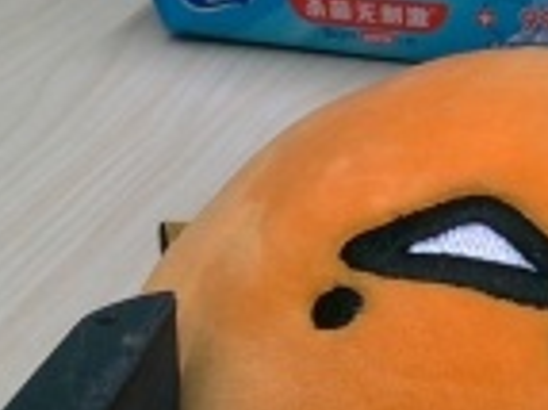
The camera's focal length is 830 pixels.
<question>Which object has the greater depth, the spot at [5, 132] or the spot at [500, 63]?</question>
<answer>The spot at [5, 132]</answer>
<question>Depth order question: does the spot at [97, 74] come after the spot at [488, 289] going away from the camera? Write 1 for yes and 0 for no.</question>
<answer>1</answer>
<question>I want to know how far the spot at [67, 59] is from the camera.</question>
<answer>361 millimeters</answer>
